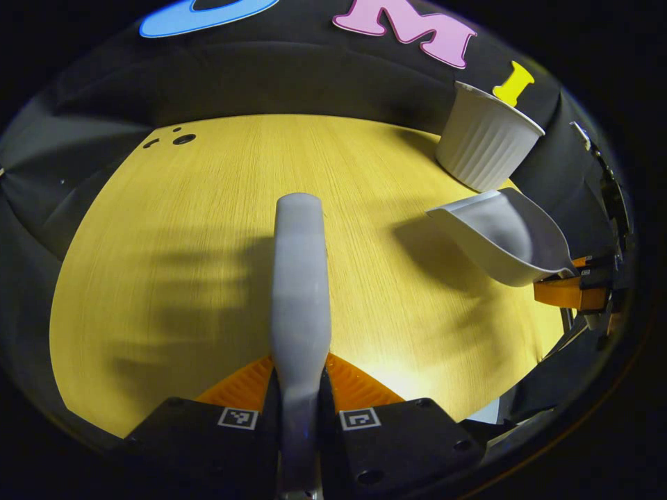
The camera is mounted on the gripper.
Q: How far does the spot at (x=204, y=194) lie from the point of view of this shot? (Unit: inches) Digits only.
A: 10.6
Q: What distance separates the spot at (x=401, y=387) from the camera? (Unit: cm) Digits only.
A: 17.9
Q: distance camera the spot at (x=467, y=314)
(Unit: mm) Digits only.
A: 244
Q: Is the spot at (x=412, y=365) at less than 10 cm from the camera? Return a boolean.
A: False
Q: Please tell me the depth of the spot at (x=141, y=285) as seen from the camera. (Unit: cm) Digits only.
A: 17.7
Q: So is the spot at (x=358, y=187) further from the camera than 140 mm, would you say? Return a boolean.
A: True
